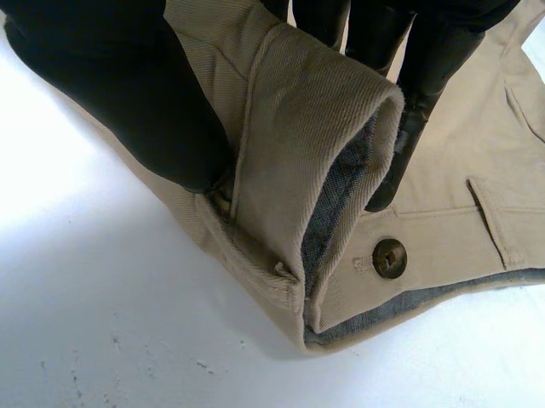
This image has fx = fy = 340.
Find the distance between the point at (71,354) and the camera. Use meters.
It's 0.12 meters away.

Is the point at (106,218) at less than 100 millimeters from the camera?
No

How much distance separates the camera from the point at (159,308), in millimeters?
The point at (159,308) sits about 133 millimeters away.

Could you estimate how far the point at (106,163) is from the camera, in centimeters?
Somewhere near 15 centimeters.

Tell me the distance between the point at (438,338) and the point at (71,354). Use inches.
Straight line: 7 inches.

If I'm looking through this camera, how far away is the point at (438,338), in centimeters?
It's 17 centimeters away.

